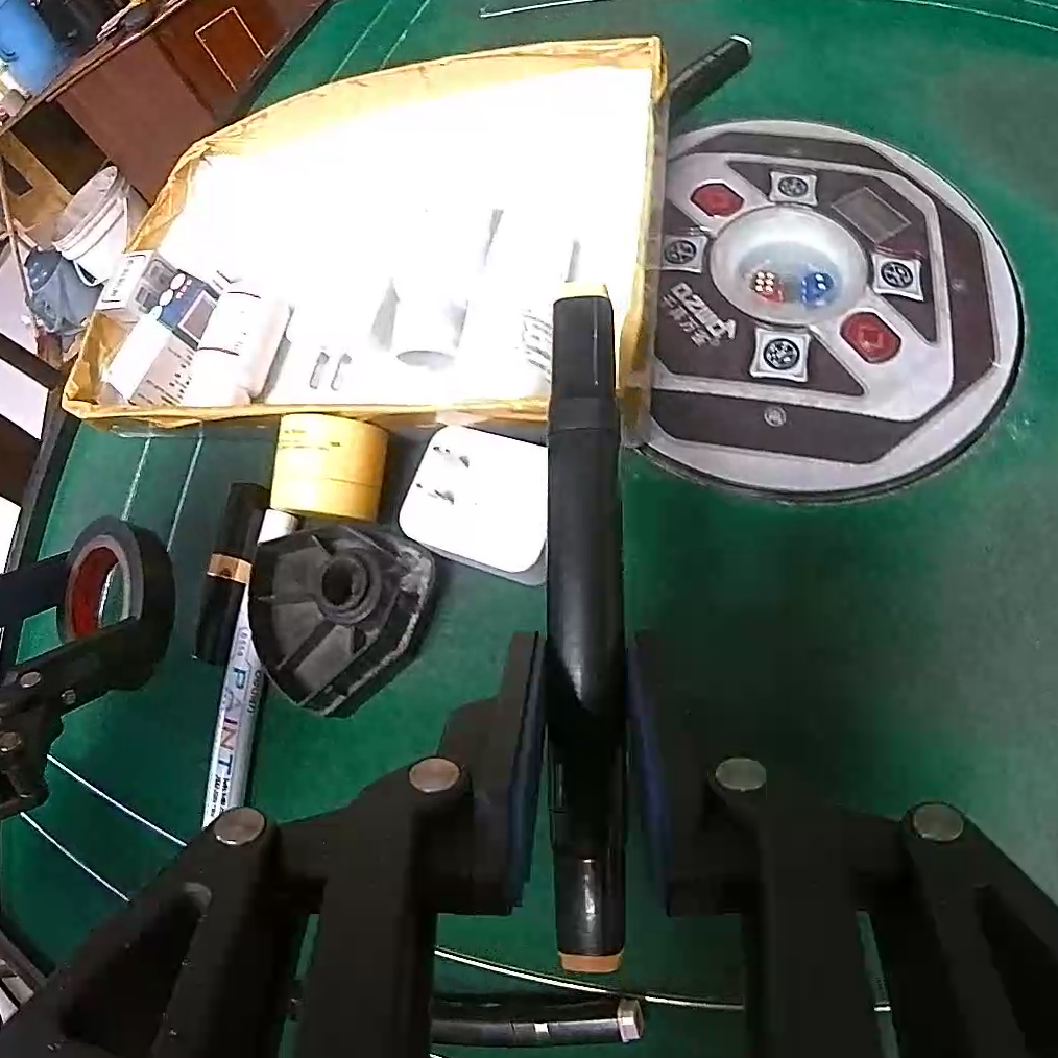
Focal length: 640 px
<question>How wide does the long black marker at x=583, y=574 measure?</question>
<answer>0.6 inches.</answer>
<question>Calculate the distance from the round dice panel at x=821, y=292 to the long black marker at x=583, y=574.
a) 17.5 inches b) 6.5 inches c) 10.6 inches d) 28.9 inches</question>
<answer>b</answer>
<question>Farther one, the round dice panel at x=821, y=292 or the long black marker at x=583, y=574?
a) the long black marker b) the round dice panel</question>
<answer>b</answer>
